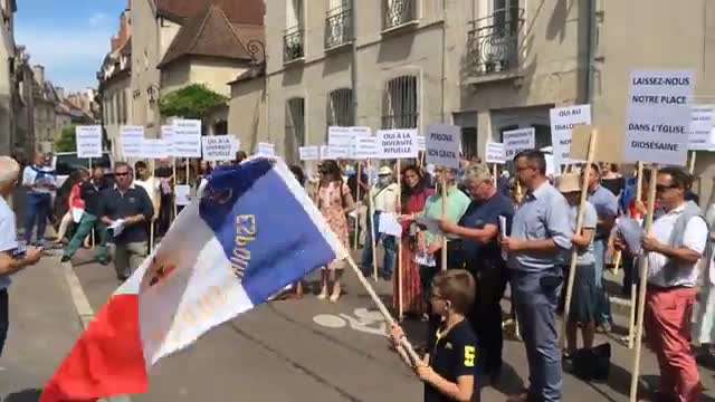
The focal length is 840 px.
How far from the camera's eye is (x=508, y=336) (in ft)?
26.8

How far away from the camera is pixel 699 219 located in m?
5.54

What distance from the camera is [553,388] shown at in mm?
5590

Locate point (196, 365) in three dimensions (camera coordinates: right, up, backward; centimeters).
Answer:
(-136, -139, -710)

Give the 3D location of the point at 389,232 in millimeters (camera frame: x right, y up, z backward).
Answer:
(326, -326, -8641)

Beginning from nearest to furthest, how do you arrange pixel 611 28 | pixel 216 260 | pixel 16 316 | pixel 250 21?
pixel 216 260, pixel 16 316, pixel 611 28, pixel 250 21

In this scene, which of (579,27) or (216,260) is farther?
(579,27)

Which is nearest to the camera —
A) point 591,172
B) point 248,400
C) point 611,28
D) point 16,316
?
point 248,400

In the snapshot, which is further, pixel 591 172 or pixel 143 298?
pixel 591 172

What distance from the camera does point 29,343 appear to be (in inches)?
308

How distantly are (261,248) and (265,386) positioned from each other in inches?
114

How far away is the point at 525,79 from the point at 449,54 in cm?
266

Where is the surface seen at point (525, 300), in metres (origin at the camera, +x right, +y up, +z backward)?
(1.13, -0.67, -5.66)

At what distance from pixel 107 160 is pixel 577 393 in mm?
17919

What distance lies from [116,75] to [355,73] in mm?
38543

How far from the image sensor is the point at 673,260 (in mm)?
5594

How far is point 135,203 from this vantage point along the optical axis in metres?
10.2

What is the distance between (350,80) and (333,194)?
12.1 m

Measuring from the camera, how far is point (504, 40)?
51.5 ft

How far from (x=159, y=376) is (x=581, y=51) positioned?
9.63 metres

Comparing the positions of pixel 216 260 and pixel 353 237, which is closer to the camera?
pixel 216 260

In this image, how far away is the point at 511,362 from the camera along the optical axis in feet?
23.7

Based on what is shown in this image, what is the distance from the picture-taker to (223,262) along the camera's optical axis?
3.80 m
